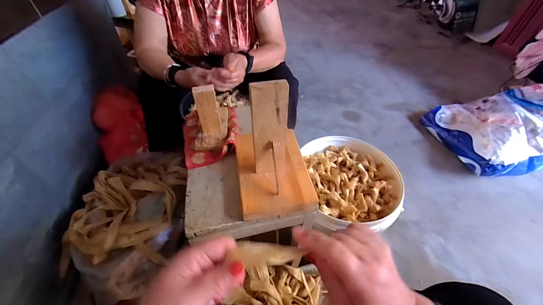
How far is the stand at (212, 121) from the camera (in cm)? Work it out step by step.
Opposite edges: (209, 84), (211, 150)
Actual size ≈ 15.0 cm
Apparent size = √((211 − 209)² + (150 − 84)²) = 66 px
Focal length ≈ 240 px
Depth = focal length × actual size / apparent size = 240 × 15.0 / 66 = 54.5 cm
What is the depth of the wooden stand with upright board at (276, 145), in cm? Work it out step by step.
Opposite edges: (263, 81), (281, 216)
Actual size ≈ 24.3 cm
Apparent size = √((281 − 263)² + (216 − 81)²) = 136 px
Depth = focal length × actual size / apparent size = 240 × 24.3 / 136 = 42.9 cm
